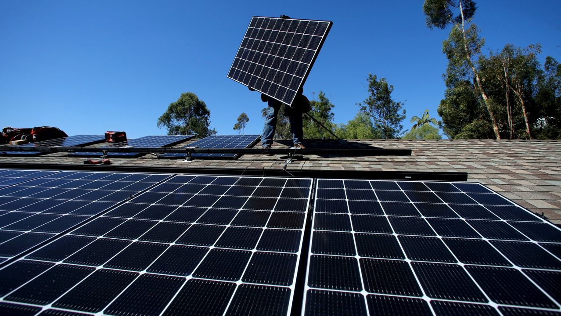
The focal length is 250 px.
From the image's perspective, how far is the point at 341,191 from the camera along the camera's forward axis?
5375mm

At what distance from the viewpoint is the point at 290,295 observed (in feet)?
8.14

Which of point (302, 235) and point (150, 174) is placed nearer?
point (302, 235)

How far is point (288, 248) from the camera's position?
3289mm

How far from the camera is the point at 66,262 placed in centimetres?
319

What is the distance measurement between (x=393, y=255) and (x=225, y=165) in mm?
7209

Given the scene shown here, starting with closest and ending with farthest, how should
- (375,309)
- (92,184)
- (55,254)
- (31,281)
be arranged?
(375,309) < (31,281) < (55,254) < (92,184)

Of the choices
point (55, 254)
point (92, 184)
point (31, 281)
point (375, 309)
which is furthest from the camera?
point (92, 184)

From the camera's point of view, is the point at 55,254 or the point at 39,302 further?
the point at 55,254

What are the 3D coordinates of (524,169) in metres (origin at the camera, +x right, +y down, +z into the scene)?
(7.92, 0.38, 8.09)

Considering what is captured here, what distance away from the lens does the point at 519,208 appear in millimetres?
4324

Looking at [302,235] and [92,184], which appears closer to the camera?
[302,235]

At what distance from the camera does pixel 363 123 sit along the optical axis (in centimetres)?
6600

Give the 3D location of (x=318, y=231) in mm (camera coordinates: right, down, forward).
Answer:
(561, 1086, 3682)

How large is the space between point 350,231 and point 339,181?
2.42 meters

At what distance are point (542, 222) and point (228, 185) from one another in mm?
5649

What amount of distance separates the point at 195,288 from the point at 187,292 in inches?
3.5

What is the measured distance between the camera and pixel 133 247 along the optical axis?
3.49 m

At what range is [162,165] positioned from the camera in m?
9.84

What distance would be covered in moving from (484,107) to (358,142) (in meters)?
39.8

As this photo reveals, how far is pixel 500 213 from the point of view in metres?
4.21

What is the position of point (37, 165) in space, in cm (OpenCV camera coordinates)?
(-940, 28, 966)

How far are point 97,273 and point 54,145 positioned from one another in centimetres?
1714
